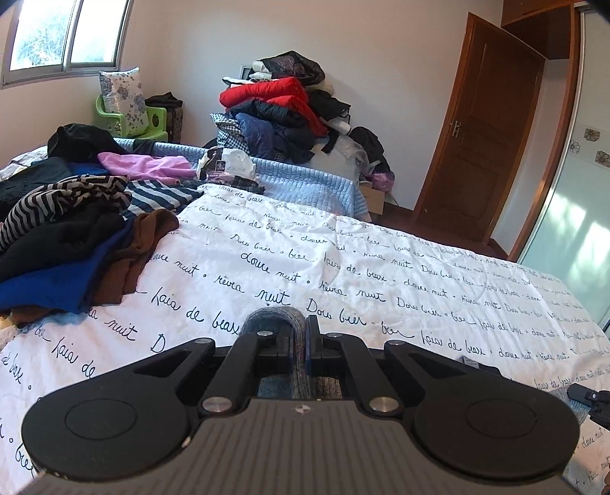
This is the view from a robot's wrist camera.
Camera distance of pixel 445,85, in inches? 73.9
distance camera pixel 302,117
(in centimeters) 157.8
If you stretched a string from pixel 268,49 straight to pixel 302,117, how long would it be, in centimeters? 98.6
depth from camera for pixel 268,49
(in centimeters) 190.8
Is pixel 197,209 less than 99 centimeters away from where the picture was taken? yep
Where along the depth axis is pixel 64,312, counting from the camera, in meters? 0.250
